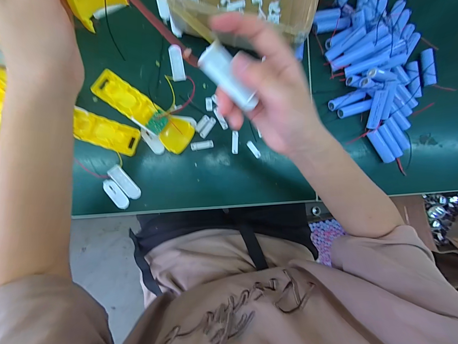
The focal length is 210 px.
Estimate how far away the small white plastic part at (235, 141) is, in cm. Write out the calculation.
Opposite edges: (235, 131), (234, 154)
Actual span ≈ 4.0 cm
Span in pixels = √((235 - 234)² + (154 - 131)²) = 23 px
Depth = focal length × actual span / span in pixels = 210 × 4.0 / 23 = 36.5 cm
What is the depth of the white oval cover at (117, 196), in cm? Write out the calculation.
Opposite edges: (104, 180), (126, 208)
Actual span ≈ 5.7 cm
Span in pixels = √((126 - 104)² + (208 - 180)²) = 36 px
Depth = focal length × actual span / span in pixels = 210 × 5.7 / 36 = 33.2 cm
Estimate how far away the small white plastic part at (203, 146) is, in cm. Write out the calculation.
Opposite edges: (190, 147), (213, 143)
Actual span ≈ 3.9 cm
Span in pixels = √((213 - 190)² + (147 - 143)²) = 23 px
Depth = focal length × actual span / span in pixels = 210 × 3.9 / 23 = 35.6 cm
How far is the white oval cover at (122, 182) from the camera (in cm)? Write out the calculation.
Opposite edges: (111, 167), (139, 198)
Actual span ≈ 6.6 cm
Span in pixels = √((139 - 111)² + (198 - 167)²) = 42 px
Depth = focal length × actual span / span in pixels = 210 × 6.6 / 42 = 33.0 cm
